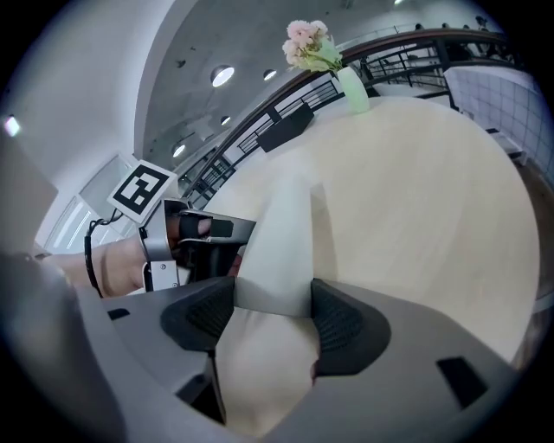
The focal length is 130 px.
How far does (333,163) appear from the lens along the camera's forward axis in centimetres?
19.8

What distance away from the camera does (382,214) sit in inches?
3.99

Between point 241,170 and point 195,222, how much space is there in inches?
24.24

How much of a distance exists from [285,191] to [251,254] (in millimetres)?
74

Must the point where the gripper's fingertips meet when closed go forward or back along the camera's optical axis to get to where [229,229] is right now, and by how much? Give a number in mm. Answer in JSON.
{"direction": "forward", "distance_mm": 38}

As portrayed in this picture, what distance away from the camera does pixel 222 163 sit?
6.001 metres

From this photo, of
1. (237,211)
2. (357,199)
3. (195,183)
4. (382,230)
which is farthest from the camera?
(195,183)

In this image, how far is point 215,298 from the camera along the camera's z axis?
0.064m

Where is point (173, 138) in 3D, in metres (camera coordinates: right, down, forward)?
(-3.319, -2.581, 3.279)

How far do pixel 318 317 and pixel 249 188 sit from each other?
0.366 metres

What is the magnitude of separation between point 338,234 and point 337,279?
44 mm

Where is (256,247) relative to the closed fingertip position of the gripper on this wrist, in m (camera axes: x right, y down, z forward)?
(-0.008, -0.027, 0.003)

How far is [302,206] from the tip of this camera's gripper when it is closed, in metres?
0.076

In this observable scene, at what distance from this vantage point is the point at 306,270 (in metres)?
0.096

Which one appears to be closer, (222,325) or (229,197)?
(222,325)

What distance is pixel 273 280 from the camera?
90 millimetres

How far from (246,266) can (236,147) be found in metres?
7.273

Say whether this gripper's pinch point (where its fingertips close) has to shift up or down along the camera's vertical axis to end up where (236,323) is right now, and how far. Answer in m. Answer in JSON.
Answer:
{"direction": "down", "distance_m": 0.073}

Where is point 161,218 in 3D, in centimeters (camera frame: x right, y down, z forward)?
(-10.9, 0.1, 10.3)

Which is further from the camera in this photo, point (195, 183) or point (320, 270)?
point (195, 183)

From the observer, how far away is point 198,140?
13.586 ft

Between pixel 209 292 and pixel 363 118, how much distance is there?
403 millimetres

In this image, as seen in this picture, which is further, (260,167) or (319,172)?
(260,167)

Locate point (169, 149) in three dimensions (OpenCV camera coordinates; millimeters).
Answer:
(-3512, -2271, 3369)

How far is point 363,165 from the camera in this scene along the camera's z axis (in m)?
0.151

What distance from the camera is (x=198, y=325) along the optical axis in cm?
4.7

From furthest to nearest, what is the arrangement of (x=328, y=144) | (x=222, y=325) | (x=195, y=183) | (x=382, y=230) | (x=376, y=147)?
(x=195, y=183)
(x=328, y=144)
(x=376, y=147)
(x=382, y=230)
(x=222, y=325)
